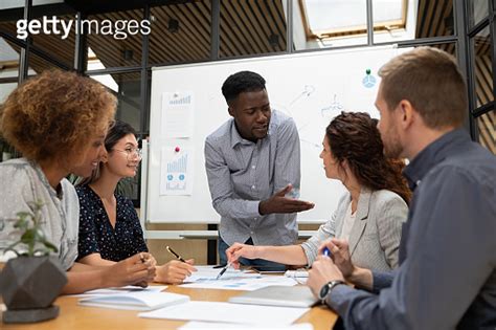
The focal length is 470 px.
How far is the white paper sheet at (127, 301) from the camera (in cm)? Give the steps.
Opposite edges: (79, 301), (188, 300)
Physical size ≈ 26.0 cm
Size in pixels = √((188 - 79)² + (301 - 300)²) = 109 px
Depth = focal length · physical size / size in pixels = 470 · 26.0 / 109 = 112.1 cm
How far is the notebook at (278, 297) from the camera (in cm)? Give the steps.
Opposite edges: (229, 300), (316, 299)
Physical size ≈ 21.6 cm
Size in pixels = √((316 - 229)² + (300 - 299)²) = 87 px
Depth = focal length · physical size / size in pixels = 470 · 21.6 / 87 = 116.7 cm
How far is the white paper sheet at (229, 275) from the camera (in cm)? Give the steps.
Opposite edges: (184, 280), (260, 274)
Physical size ≈ 29.6 cm
Size in pixels = √((260 - 184)² + (280 - 274)²) = 76 px
Depth = focal length · physical size / size in pixels = 470 · 29.6 / 76 = 183.1 cm
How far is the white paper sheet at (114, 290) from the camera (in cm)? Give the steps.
Opposite edges: (73, 295), (166, 288)
Physical size ≈ 27.4 cm
Size in pixels = √((166 - 73)² + (295 - 288)²) = 93 px
Depth = focal length · physical size / size in pixels = 470 · 27.4 / 93 = 138.5 cm
